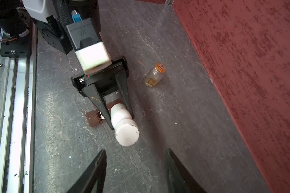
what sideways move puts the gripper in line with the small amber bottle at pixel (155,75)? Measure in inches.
2.9 inches right
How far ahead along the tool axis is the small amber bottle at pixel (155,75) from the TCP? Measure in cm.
28.7 centimetres
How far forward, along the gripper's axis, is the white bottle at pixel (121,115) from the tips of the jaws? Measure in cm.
7.4 centimetres
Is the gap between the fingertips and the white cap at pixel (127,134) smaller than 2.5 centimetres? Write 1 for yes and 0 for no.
0
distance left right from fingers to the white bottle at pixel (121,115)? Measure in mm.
17 millimetres left
